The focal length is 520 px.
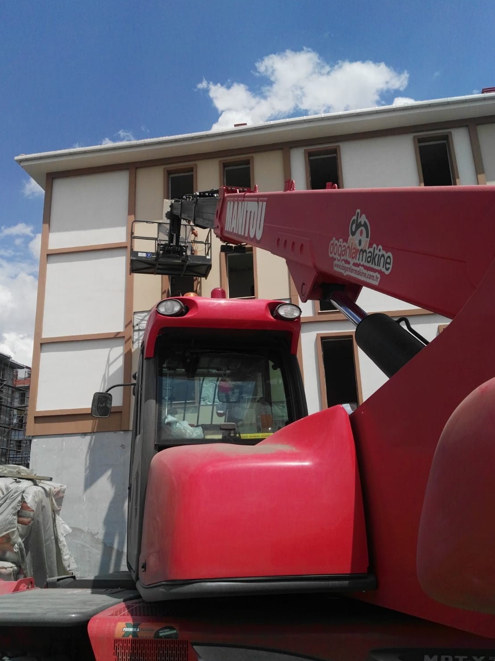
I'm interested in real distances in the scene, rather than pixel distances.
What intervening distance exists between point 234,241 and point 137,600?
3.43 m

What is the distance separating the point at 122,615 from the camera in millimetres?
2430

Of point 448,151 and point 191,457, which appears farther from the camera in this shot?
point 448,151

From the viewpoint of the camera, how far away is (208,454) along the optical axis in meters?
2.19

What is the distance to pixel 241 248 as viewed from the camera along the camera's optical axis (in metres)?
11.3

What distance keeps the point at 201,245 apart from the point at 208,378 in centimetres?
1029

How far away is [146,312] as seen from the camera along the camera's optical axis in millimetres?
13506

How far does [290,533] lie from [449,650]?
2.30 feet

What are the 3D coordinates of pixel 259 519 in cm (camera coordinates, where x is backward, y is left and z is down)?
(-195, -5, 71)

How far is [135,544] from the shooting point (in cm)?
320

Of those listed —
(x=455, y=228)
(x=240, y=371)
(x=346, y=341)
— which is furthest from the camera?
(x=346, y=341)

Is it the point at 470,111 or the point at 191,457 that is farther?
the point at 470,111

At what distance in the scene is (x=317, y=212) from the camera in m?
2.99

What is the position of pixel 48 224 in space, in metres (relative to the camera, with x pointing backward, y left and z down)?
(-14.71, 5.69, -3.02)

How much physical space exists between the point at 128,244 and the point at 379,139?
737 centimetres

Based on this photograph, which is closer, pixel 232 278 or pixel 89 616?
pixel 89 616

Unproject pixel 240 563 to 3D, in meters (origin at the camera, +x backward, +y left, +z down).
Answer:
(-1.92, 0.02, 0.86)

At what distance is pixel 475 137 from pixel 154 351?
13233 mm

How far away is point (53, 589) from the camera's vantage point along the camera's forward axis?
3985mm

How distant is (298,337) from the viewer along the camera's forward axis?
3.71 m

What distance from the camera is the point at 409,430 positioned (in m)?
1.81

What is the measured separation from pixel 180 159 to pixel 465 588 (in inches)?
584

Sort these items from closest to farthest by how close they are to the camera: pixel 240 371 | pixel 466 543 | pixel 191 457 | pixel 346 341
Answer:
pixel 466 543 → pixel 191 457 → pixel 240 371 → pixel 346 341
